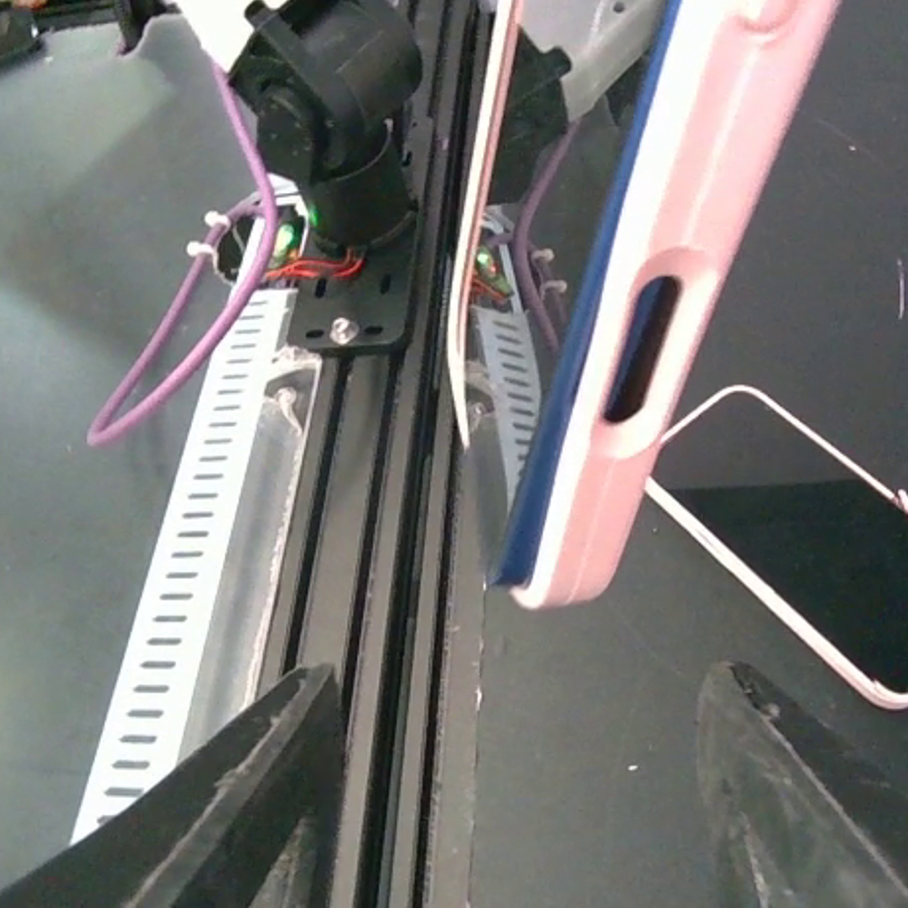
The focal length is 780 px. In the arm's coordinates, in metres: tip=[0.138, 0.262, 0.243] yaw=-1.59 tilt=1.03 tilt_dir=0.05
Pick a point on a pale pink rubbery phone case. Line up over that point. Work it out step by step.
Pale pink rubbery phone case: at (737, 68)
Going straight down, the gripper lands at: (588, 856)
Error right in the picture ≈ 0.025 m
Error up in the picture ≈ 0.037 m
Picture right, in the arm's axes = (cos(yaw), sin(yaw)) = (cos(-1.59), sin(-1.59)) = (-0.019, -1.000)
Picture up, in the arm's axes = (-sin(yaw), cos(yaw)) = (1.000, -0.019)
Move = error right * picture right + error up * picture up = 0.025 * (-0.019, -1.000) + 0.037 * (1.000, -0.019) = (0.037, -0.026) m
Goal = tip + move = (0.138, 0.262) + (0.037, -0.026) = (0.175, 0.236) m
Distance to move = sqrt(0.037^2 + (-0.026)^2) = 0.045 m
Already lined up (within 0.02 m)? 0.045 >= 0.02, so no
